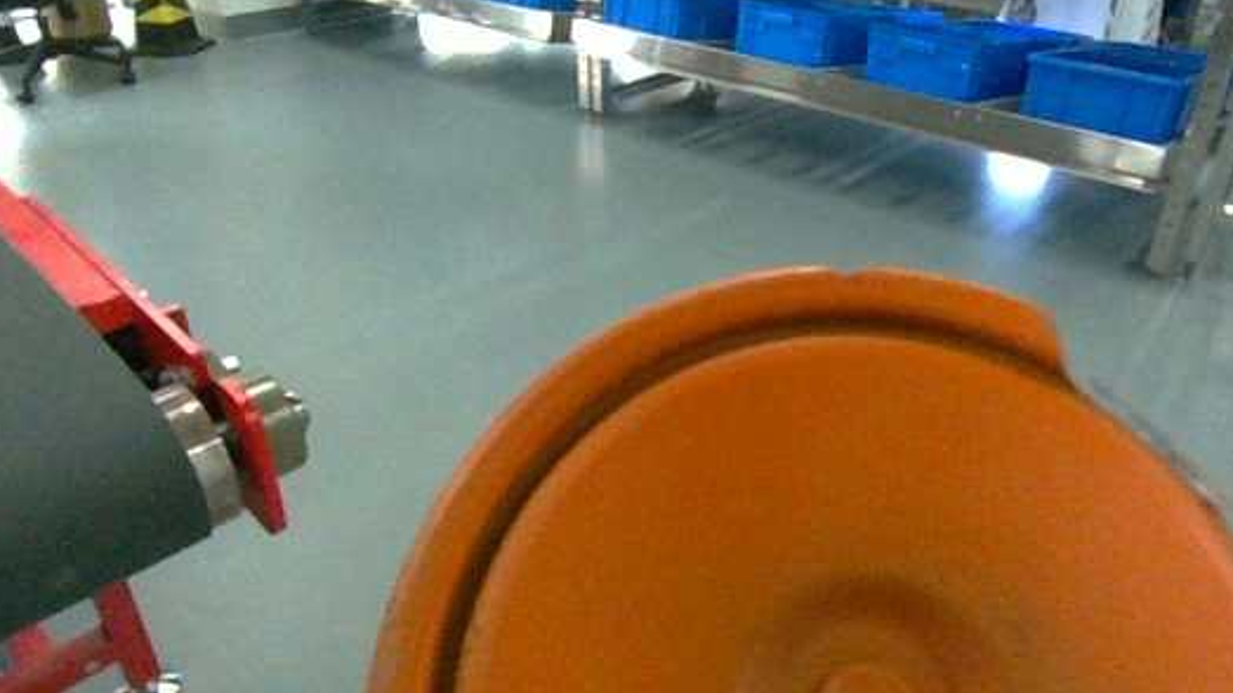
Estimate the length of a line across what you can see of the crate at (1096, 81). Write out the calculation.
True size: about 36.3 cm
Edges: (1032, 69), (1191, 101)
Apparent size = sqrt((1191 - 1032)^2 + (101 - 69)^2) = 162 px
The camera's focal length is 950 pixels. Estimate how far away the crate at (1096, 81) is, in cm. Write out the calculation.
Depth = focal length * true size / apparent size = 950 * 36.3 / 162 = 212.9 cm
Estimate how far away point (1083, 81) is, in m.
2.248
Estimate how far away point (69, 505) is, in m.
0.457
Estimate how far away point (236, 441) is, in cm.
52.1
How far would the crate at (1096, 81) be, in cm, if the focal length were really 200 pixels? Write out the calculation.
Depth = focal length * true size / apparent size = 200 * 36.3 / 162 = 44.8 cm
